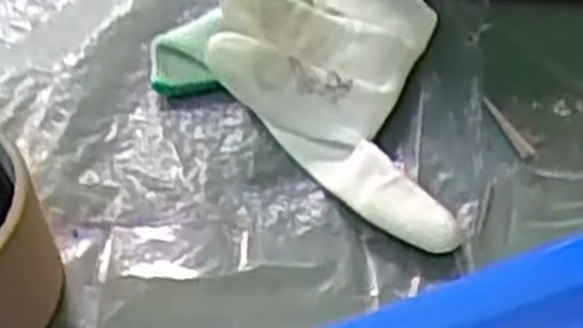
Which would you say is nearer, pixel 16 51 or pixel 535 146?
pixel 535 146

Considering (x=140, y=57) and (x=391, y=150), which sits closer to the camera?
(x=391, y=150)

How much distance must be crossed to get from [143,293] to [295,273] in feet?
0.17

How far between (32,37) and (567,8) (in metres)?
0.22

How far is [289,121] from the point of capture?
39.0 cm

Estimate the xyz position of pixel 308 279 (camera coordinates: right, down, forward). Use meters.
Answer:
(0.006, 0.038, 0.352)

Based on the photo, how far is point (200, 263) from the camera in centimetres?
35.9

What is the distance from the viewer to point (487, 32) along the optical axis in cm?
43.0

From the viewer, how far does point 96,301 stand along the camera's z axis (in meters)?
0.35

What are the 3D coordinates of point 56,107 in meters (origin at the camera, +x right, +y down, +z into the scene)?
(-0.088, -0.021, 0.410)

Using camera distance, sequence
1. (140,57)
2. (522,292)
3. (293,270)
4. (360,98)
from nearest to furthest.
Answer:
(522,292)
(293,270)
(360,98)
(140,57)

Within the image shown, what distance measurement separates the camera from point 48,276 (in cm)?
34.0

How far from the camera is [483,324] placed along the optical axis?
0.821ft

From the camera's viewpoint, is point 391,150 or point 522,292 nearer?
point 522,292

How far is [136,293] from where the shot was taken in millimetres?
354

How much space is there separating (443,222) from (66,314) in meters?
0.13

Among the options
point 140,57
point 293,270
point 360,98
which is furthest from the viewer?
point 140,57

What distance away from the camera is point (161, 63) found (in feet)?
1.39

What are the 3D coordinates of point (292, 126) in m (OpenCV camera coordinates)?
(0.000, -0.014, 0.390)

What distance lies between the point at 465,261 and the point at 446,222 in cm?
1.5

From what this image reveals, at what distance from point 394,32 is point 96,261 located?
0.14 m

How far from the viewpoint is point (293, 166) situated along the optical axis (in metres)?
0.39

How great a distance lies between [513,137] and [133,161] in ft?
0.46
